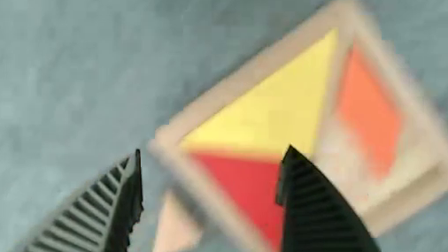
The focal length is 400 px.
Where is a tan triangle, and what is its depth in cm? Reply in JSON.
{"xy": [178, 233], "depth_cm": 22.0}
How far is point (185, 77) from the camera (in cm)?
20.9
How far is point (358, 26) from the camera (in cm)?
19.7
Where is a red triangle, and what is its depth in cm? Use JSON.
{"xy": [249, 180], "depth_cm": 21.3}
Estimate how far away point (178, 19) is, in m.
0.20
